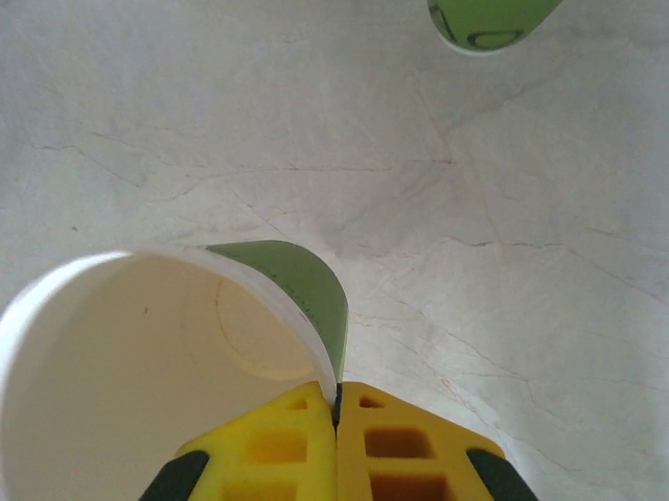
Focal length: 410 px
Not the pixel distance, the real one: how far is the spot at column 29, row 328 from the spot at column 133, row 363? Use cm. 4.2 cm
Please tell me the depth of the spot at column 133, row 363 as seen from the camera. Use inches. 5.2 in
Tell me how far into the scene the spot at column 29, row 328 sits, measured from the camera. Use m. 0.095 m
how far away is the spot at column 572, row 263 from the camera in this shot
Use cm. 24.2 cm
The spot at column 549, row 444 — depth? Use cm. 25.4 cm
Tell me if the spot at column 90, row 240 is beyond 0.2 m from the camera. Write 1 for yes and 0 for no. 1
